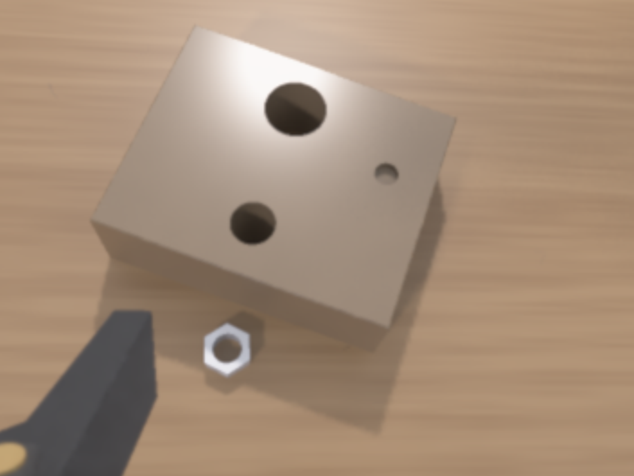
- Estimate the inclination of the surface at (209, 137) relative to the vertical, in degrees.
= 90
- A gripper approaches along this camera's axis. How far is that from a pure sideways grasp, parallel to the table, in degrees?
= 70
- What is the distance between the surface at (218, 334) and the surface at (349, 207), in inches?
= 2
